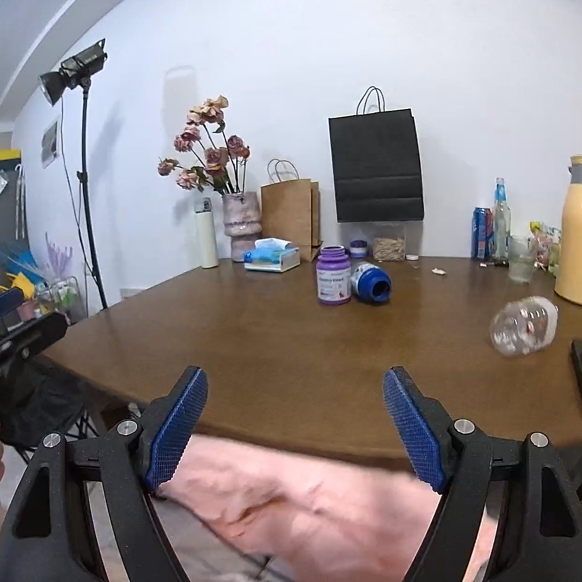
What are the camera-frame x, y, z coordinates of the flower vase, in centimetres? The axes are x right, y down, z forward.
[-17.3, -21.5, 92.3]
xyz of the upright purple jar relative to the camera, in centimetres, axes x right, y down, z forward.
[6.8, -2.8, 49.9]
